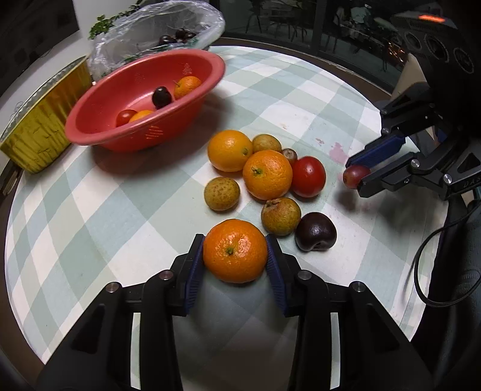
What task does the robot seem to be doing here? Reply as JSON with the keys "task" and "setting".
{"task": "picking up and sorting pieces of fruit", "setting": "a table with a checked cloth"}
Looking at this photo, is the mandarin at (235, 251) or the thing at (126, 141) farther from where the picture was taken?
The thing at (126, 141).
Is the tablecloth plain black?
No, it has a pale checked pattern.
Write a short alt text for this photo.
Robot grippers reach for small round produce on a table covered with a checked cloth.
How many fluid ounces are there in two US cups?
16 fluid ounces
